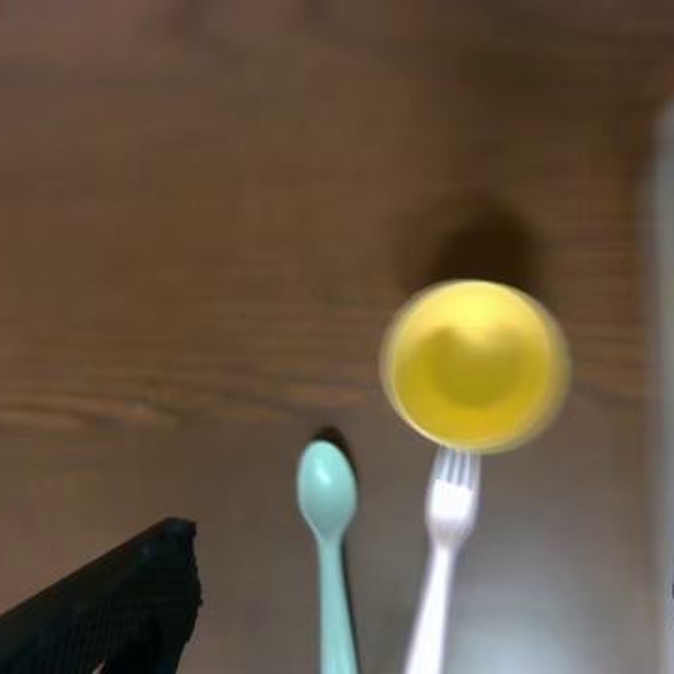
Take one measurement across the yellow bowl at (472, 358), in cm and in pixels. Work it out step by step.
Physical span ≈ 7.5 cm
Edges: (458, 446), (491, 282)
Span in pixels = sqrt((491 - 458)^2 + (446 - 282)^2) = 167 px
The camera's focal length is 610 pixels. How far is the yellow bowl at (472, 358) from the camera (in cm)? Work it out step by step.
Depth = focal length * physical span / span in pixels = 610 * 7.5 / 167 = 27.4 cm
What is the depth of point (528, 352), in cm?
27.5
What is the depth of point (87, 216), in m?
0.378
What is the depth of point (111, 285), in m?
0.375
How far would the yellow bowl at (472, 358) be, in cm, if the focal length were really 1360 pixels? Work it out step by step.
Depth = focal length * physical span / span in pixels = 1360 * 7.5 / 167 = 61.1 cm
